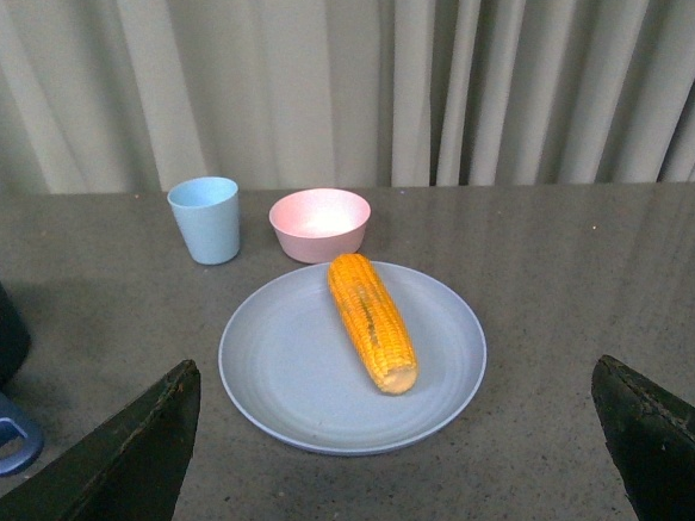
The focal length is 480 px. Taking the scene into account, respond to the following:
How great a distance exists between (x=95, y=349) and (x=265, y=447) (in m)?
0.201

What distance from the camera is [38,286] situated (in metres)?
0.522

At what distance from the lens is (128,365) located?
0.420 m

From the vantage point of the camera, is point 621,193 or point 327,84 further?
point 621,193

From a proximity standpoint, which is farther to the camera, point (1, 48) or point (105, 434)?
point (1, 48)

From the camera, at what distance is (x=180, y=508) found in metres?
0.309

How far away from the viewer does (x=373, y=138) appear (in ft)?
2.281

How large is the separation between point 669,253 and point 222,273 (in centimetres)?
52.2

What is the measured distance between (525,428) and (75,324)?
42.1cm

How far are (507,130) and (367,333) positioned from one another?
1.443 ft

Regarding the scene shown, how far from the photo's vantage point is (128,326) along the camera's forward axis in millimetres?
463

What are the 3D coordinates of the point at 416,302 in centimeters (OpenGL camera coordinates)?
(6.6, -4.0, -45.5)

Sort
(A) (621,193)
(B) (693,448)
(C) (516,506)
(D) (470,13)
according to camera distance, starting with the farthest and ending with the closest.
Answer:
1. (A) (621,193)
2. (D) (470,13)
3. (C) (516,506)
4. (B) (693,448)

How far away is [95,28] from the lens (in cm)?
61.6

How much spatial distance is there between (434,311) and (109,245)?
16.22 inches

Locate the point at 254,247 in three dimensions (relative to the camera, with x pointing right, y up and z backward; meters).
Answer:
(-0.113, 0.016, -0.579)

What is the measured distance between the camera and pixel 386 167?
2.374 feet

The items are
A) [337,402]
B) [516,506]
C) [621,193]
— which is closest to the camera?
[516,506]

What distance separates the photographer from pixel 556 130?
2.288 ft

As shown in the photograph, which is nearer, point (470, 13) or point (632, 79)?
point (470, 13)

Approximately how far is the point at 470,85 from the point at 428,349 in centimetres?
40.0

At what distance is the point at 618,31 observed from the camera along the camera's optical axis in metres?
0.585

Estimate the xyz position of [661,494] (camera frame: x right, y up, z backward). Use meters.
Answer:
(0.053, -0.040, -0.079)
